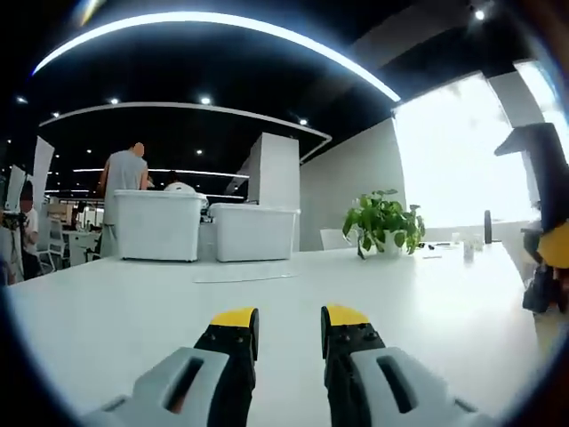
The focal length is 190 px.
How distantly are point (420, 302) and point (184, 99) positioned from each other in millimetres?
3437

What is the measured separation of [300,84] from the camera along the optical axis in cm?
218.6

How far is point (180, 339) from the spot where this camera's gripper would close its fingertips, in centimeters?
15.7

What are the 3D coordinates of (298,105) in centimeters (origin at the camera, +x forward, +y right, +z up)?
(265.7, 13.0, 180.4)

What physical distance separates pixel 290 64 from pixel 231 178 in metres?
4.199

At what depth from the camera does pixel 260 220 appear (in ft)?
2.610

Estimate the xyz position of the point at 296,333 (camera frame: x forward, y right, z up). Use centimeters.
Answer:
(20.3, 0.8, -14.6)

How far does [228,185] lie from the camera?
5606 millimetres

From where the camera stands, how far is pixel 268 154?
10.227 ft

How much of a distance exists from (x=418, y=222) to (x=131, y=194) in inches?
47.99

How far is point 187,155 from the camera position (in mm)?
4037

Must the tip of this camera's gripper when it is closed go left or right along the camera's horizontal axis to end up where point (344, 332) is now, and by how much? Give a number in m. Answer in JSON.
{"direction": "right", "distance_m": 0.027}

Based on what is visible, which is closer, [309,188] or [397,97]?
[397,97]

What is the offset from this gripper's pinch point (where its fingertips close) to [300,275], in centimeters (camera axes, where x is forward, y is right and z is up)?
(41.5, 3.2, -12.3)

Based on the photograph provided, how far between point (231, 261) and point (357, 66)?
2149 mm

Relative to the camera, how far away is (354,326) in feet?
0.248

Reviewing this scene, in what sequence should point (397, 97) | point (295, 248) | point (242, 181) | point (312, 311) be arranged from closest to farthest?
point (312, 311), point (397, 97), point (295, 248), point (242, 181)

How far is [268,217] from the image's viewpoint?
0.814m

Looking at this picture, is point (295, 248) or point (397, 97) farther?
point (295, 248)

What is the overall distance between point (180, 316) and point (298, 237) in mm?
2922

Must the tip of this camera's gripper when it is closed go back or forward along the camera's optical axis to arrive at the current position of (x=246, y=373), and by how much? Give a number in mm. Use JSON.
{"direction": "back", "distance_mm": 74}

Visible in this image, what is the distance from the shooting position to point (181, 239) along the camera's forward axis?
25.37 inches

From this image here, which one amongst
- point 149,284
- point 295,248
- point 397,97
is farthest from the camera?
point 295,248

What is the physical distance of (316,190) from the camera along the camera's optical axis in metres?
4.144

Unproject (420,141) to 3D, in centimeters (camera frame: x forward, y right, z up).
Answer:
(193.1, 176.8, 101.3)

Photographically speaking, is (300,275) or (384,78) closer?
(300,275)

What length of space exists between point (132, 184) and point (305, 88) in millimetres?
2510
